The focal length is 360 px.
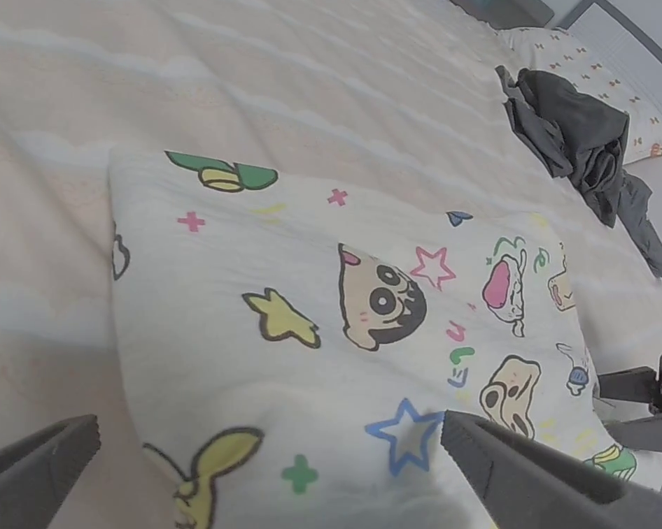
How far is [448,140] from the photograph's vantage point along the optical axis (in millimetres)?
330

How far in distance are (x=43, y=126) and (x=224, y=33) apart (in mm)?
156

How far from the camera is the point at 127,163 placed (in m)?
0.114

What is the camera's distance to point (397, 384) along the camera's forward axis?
0.104 metres

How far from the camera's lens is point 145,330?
0.079 meters

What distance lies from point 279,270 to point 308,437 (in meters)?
0.049

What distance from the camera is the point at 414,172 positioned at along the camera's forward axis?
0.847 feet

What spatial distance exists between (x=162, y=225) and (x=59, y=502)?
0.077m

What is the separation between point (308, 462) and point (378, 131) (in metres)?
0.237

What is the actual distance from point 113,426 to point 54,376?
0.075 feet

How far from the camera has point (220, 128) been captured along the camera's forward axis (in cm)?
16.6

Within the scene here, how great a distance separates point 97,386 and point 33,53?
0.538 ft

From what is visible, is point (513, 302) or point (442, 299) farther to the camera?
point (513, 302)

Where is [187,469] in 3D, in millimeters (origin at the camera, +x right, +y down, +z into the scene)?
(-27, 42, 64)

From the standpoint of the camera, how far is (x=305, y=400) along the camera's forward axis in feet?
0.259

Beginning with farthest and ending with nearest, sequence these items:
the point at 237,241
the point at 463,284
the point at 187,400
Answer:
the point at 463,284
the point at 237,241
the point at 187,400

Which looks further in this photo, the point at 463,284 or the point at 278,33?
the point at 278,33

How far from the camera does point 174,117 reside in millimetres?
154

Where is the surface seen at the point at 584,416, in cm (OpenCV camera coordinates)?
(14.0, 8.2, 17.3)

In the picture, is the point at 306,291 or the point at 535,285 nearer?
the point at 306,291

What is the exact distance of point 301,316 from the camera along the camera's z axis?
96mm

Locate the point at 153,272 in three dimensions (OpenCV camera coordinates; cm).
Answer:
(-4.5, 0.3, 8.6)

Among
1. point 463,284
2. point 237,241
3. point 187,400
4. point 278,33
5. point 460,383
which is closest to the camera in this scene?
point 187,400
